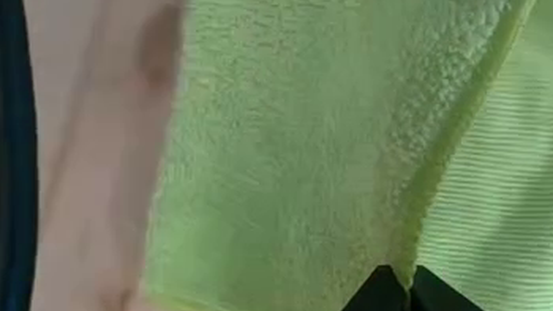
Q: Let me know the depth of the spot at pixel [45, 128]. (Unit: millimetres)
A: 226
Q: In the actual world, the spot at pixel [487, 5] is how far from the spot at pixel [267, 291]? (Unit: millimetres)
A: 120
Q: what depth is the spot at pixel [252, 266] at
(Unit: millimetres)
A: 189
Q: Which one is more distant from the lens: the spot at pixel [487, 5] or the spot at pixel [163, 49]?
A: spot at pixel [163, 49]
